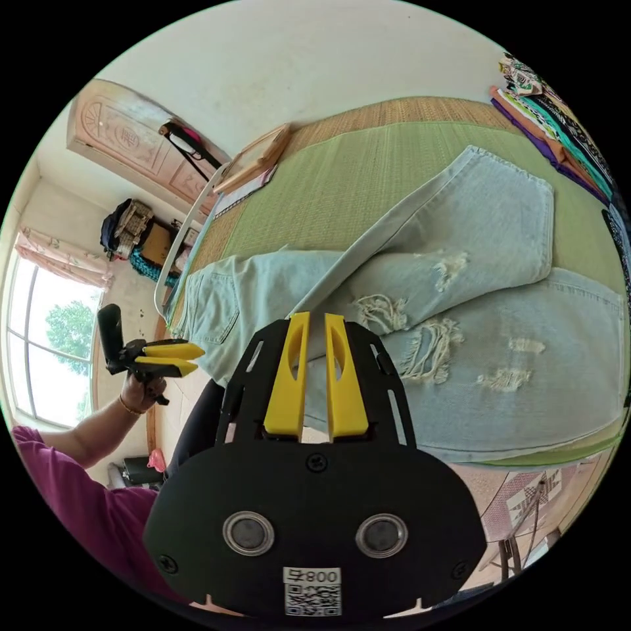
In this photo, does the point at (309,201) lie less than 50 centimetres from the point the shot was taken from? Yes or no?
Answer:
yes
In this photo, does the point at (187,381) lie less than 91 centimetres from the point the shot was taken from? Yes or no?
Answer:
no
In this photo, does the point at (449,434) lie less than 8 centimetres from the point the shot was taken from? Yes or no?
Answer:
no
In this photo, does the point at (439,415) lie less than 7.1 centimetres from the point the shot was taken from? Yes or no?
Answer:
no
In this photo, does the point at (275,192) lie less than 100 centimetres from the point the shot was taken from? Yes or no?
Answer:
yes
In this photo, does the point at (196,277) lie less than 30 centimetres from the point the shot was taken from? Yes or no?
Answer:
no
